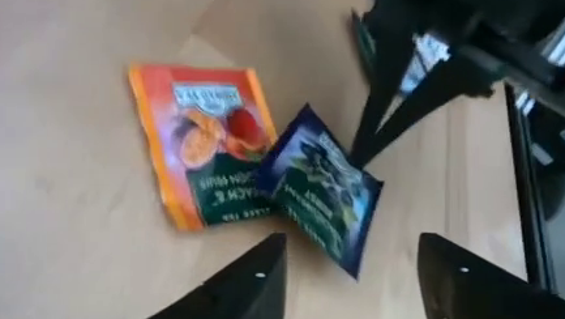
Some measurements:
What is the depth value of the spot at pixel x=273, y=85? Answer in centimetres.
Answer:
Roughly 22.8cm from the viewpoint.
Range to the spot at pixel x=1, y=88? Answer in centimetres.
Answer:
Roughly 14.9cm from the viewpoint.
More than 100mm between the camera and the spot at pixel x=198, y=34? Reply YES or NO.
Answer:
YES
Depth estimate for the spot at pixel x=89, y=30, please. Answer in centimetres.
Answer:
Estimated at 17.9cm.
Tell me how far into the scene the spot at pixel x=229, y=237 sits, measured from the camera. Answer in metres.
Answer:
Its depth is about 0.172m.
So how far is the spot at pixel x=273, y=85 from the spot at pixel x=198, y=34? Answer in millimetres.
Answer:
Around 45mm.
